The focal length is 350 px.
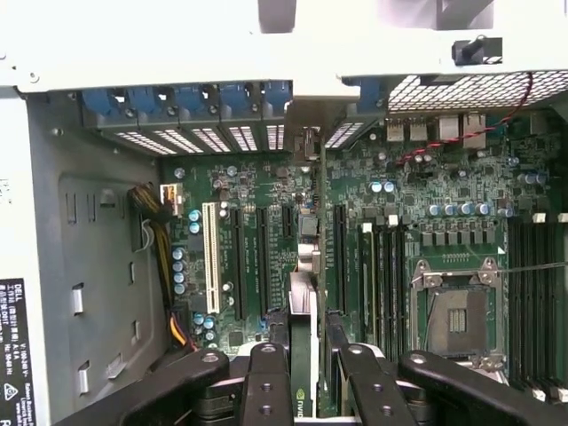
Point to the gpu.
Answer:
(302, 376)

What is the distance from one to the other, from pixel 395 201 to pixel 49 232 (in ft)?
0.767

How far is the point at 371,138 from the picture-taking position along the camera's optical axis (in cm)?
26.6

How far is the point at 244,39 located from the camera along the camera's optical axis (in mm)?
127

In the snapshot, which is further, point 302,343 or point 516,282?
point 516,282

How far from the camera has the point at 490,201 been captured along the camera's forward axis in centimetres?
28.3

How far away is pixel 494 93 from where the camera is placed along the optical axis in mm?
210

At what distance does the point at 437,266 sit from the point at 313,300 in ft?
0.600

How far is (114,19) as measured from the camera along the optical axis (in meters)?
0.283

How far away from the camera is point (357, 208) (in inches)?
11.08

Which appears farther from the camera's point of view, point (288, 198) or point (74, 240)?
point (288, 198)

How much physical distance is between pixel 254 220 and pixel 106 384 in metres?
0.147

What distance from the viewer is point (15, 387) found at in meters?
0.137

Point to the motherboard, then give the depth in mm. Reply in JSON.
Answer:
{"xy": [417, 191], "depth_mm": 282}

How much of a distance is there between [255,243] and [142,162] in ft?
0.339

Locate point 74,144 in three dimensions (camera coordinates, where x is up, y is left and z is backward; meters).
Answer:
(0.035, 0.098, -0.164)

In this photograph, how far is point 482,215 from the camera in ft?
0.928

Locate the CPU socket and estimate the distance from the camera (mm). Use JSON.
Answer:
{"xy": [461, 310], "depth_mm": 285}

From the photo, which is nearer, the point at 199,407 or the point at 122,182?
the point at 199,407

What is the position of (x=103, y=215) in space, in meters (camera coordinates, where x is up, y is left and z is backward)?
(0.001, 0.098, -0.190)
